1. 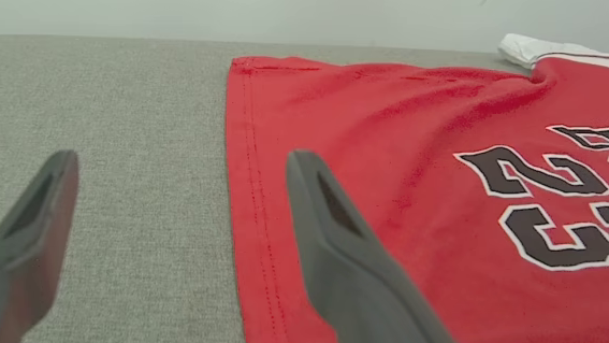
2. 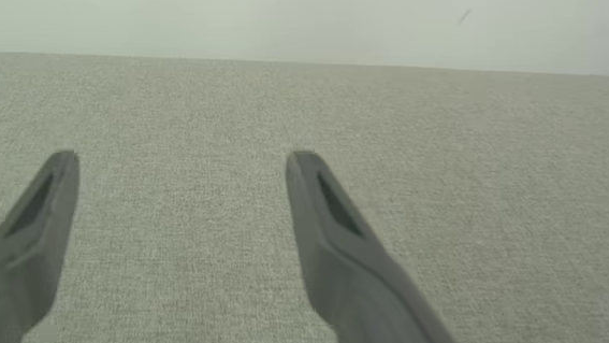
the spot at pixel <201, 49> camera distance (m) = 0.59
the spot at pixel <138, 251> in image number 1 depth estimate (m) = 0.24
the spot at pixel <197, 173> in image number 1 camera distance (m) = 0.28
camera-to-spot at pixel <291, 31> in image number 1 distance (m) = 0.61
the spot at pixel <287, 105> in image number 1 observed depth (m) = 0.34
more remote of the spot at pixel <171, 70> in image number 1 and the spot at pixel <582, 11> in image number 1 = spot at pixel <582, 11> in image number 1
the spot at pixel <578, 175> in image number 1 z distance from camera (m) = 0.33
